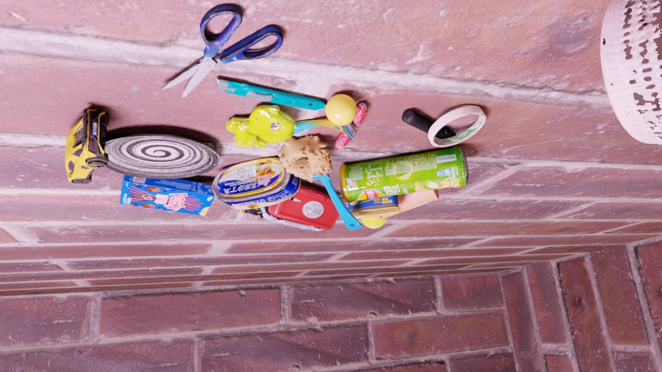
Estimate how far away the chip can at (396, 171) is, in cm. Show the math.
Edges: (339, 184), (467, 164)
Actual span across the line of sight ≈ 22.9 cm
Apparent span = √((467 - 339)² + (184 - 164)²) = 130 px
Focal length ≈ 470 px
Distance from the camera = focal length · actual span / apparent span = 470 · 22.9 / 130 = 82.8 cm
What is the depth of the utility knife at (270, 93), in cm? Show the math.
Edges: (215, 84), (325, 107)
Actual span across the line of sight ≈ 13.9 cm
Apparent span = √((325 - 215)² + (107 - 84)²) = 112 px
Distance from the camera = focal length · actual span / apparent span = 470 · 13.9 / 112 = 58.3 cm
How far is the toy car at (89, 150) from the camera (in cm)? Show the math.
Edges: (87, 108), (86, 183)
Actual span across the line of sight ≈ 10.0 cm
Apparent span = √((87 - 86)² + (183 - 108)²) = 75 px
Distance from the camera = focal length · actual span / apparent span = 470 · 10.0 / 75 = 62.7 cm
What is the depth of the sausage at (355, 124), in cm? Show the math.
Edges: (366, 102), (337, 151)
Actual span across the line of sight ≈ 8.3 cm
Apparent span = √((366 - 337)² + (151 - 102)²) = 57 px
Distance from the camera = focal length · actual span / apparent span = 470 · 8.3 / 57 = 68.4 cm
